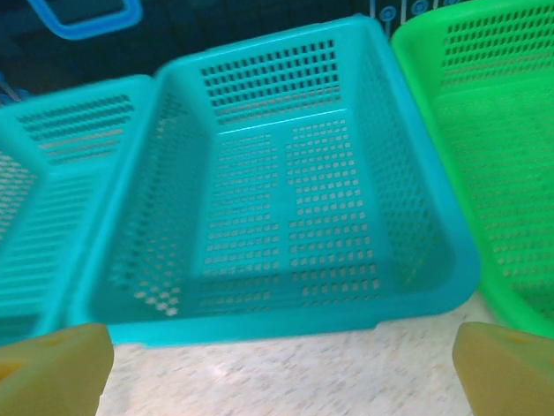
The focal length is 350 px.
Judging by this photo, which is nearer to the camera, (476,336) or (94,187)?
(476,336)

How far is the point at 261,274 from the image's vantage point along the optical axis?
333 mm

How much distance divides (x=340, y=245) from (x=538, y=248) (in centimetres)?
16.6

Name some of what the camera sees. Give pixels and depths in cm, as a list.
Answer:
- green basket [522,128]: 37.0 cm

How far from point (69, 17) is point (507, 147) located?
541 mm

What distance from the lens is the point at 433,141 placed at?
252mm

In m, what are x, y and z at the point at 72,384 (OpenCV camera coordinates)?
(-0.047, 0.041, 0.078)

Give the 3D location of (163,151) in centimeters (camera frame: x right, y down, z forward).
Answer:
(-12.1, -6.0, 36.7)

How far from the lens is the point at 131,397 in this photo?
0.291 meters

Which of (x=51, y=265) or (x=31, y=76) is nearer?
(x=51, y=265)

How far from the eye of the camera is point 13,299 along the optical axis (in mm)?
381

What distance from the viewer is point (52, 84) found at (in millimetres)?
510

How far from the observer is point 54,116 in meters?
0.461

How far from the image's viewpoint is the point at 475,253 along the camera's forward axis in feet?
0.628

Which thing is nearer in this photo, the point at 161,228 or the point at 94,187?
the point at 161,228

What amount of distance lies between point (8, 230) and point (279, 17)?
0.444 metres

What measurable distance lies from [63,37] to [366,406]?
551mm

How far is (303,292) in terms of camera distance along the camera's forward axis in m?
0.311
